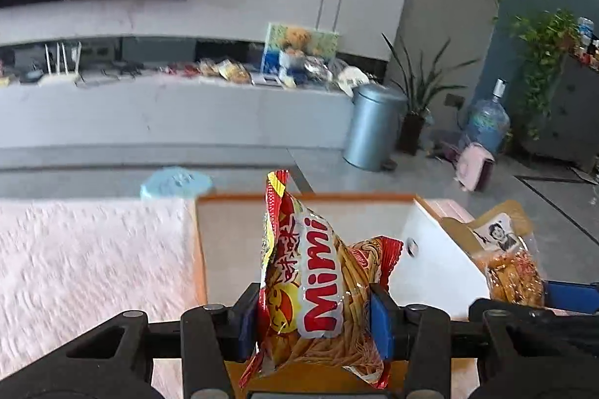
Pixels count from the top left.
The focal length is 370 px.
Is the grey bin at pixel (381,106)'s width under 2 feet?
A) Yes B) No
A)

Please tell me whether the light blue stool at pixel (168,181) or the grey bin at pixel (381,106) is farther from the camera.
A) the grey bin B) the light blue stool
A)

